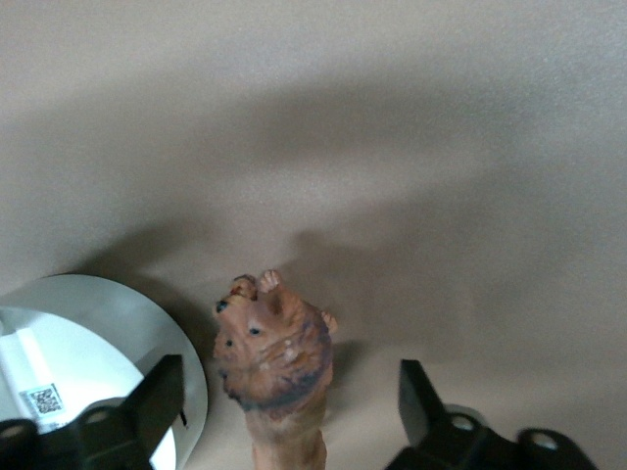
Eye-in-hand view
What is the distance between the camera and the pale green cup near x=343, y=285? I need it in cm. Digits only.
not in frame

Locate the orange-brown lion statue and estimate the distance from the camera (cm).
x=274, y=344, 10.4 cm

